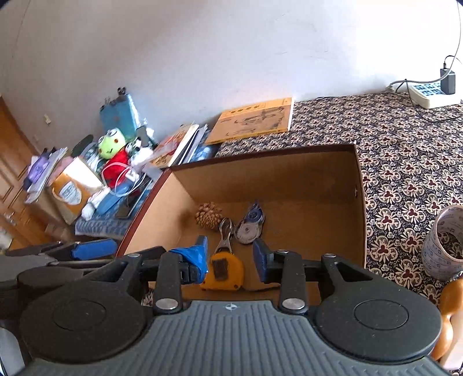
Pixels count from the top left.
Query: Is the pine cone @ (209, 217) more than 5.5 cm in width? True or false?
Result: False.
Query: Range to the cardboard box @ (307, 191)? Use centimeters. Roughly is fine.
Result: Approximately 34 cm.
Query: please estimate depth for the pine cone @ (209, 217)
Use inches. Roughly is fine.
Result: Approximately 14 in.
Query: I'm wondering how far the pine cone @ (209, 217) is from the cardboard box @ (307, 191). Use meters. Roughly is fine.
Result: Approximately 0.17 m.
